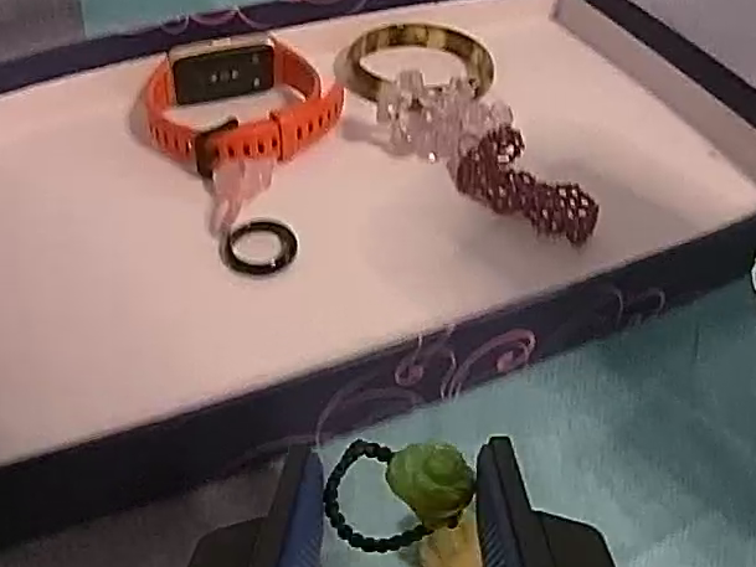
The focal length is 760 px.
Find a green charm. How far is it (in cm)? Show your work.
Pixel: (432, 480)
Endpoints: (403, 448), (462, 510)
Apparent size = √((462 - 403)² + (510 - 448)²) = 86 px
True size ≈ 1.4 cm
Depth = focal length × true size / apparent size = 760 × 1.4 / 86 = 12.4 cm
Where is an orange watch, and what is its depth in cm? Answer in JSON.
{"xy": [211, 72], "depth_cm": 28.7}
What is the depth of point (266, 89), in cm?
30.1
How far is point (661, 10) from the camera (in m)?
0.382
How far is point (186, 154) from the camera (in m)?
0.257
